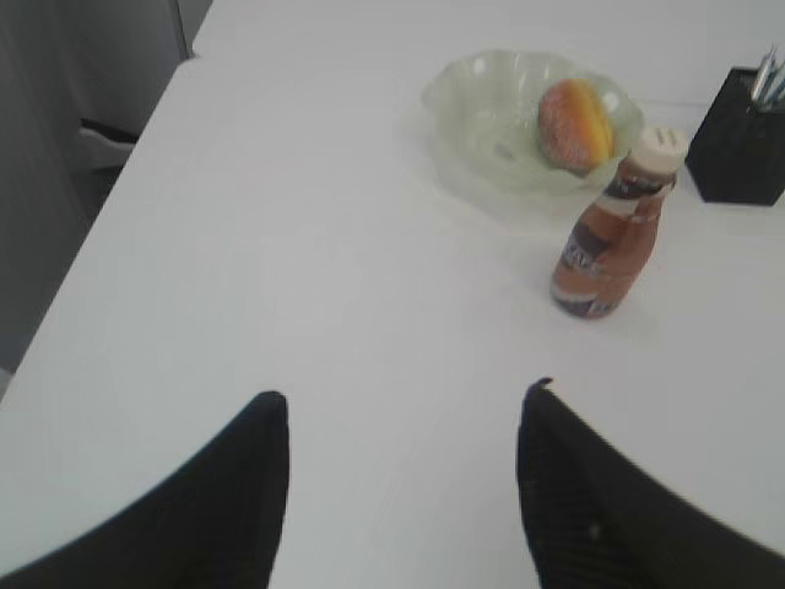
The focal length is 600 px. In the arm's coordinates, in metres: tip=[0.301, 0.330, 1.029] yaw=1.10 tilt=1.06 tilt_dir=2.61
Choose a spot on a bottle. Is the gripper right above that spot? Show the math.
Bottle: pixel (611, 239)
Spot straight below the gripper: below the image
Offset right in the image ~ 0.170 m
Offset up in the image ~ 0.241 m
Image right, in the arm's axes = (cos(yaw), sin(yaw)) = (cos(1.10), sin(1.10)) = (0.454, 0.891)
Image up, in the arm's axes = (-sin(yaw), cos(yaw)) = (-0.891, 0.454)
Move = offset right * image right + offset up * image up = 0.170 * (0.454, 0.891) + 0.241 * (-0.891, 0.454) = (-0.138, 0.261) m
Goal = tip + move = (0.301, 0.330) + (-0.138, 0.261) = (0.163, 0.591) m
Length of the move = sqrt((-0.138)**2 + 0.261**2) = 0.295 m
Lined up (within 0.02 m)? 0.295 >= 0.02, so no
